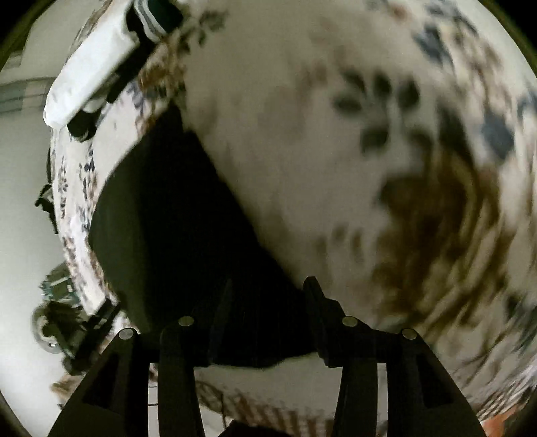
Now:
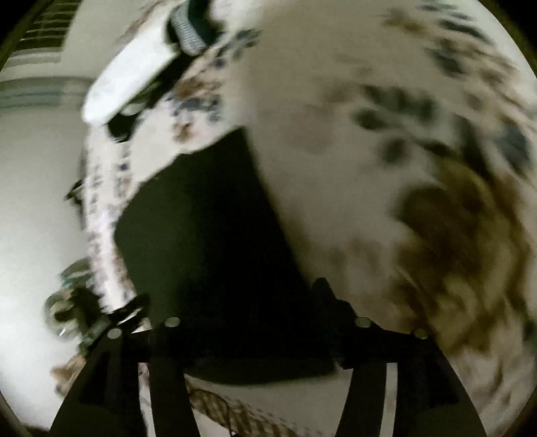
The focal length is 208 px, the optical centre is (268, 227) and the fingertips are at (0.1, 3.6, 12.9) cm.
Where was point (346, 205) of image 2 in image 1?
[326, 193]
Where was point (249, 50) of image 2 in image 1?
[214, 34]
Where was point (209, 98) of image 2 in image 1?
[173, 86]
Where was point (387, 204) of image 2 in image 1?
[370, 191]
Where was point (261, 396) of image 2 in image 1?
[258, 383]
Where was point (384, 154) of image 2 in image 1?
[365, 141]
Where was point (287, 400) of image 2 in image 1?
[284, 383]
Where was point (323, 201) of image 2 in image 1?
[301, 190]
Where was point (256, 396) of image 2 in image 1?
[254, 384]
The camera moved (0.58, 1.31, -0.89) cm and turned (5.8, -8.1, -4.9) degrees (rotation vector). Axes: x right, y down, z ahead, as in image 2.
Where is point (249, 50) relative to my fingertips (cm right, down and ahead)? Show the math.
In image 1: (214, 34)
Lens distortion: too large to triangulate
Estimated depth ~ 18.7 cm
Right of the camera ~ -2.4 cm
Down from the camera ~ -22.0 cm
Offset = (right, down, depth) - fingertips = (-2.4, -22.0, 18.7) - (0.1, 3.6, 12.9) = (-2.5, -25.6, 5.8) cm
If I closed now, would that point be between the fingertips? no
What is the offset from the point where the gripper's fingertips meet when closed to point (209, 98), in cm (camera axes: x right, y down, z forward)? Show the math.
In image 1: (173, 86)
Lens distortion: too large to triangulate
Estimated depth ~ 23.2 cm
Right of the camera ~ -7.9 cm
Down from the camera ~ -17.3 cm
Offset = (right, down, depth) - fingertips = (-7.9, -17.3, 23.2) - (0.1, 3.6, 12.9) = (-8.0, -20.9, 10.3) cm
If I closed now, would that point be between the fingertips? no
